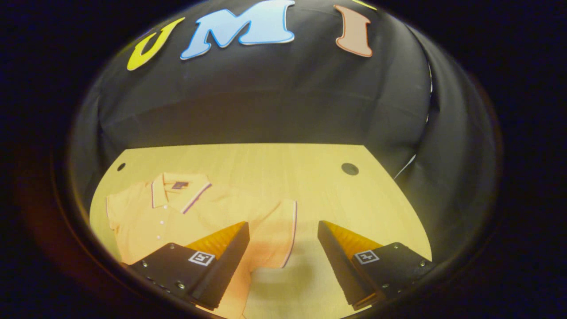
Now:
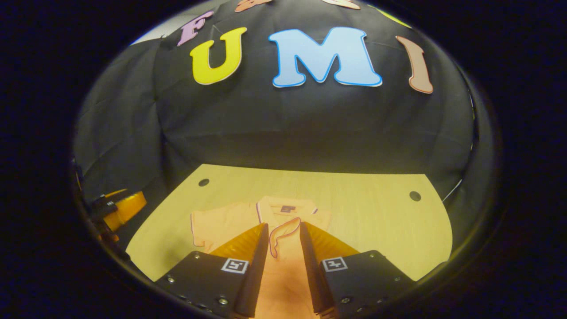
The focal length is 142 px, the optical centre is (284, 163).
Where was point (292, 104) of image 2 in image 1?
[193, 73]
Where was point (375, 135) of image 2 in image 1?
[286, 97]
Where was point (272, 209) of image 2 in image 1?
[165, 186]
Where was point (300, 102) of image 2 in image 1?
[201, 69]
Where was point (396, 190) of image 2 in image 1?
[321, 160]
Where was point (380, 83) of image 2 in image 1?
[291, 39]
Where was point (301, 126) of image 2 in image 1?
[200, 94]
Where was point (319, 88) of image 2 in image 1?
[221, 53]
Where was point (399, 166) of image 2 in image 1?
[325, 134]
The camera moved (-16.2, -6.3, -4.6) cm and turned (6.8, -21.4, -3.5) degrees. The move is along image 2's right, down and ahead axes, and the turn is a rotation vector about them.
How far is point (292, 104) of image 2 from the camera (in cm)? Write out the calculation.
In image 1: (193, 73)
Lens distortion: too large to triangulate
Depth ≈ 44.8 cm
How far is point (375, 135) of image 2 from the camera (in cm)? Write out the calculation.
In image 1: (286, 97)
Lens distortion: too large to triangulate
Depth ≈ 42.2 cm
